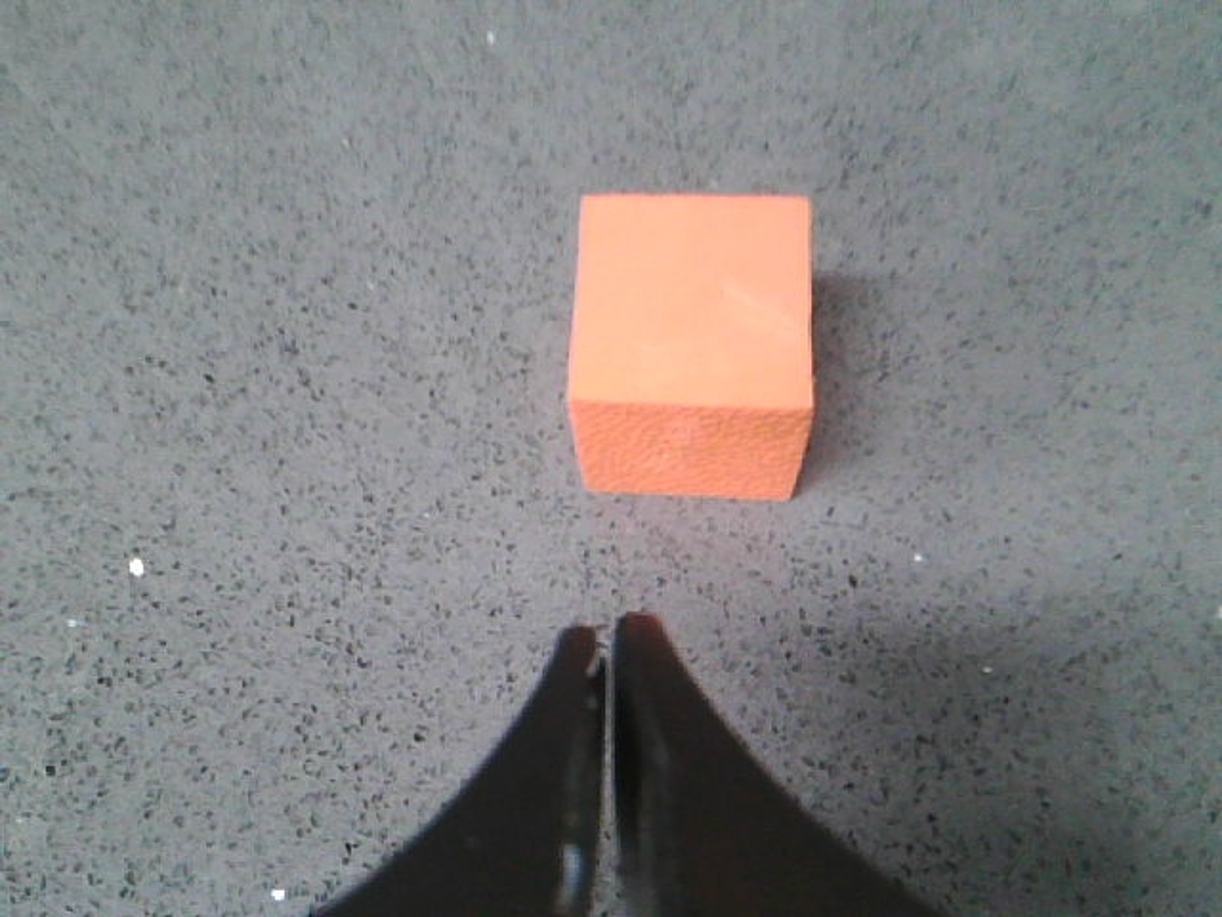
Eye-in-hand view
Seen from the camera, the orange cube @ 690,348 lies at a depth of 22.6 centimetres.
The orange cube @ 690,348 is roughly 5.7 centimetres across.
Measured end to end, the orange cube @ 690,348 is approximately 8.1 centimetres.
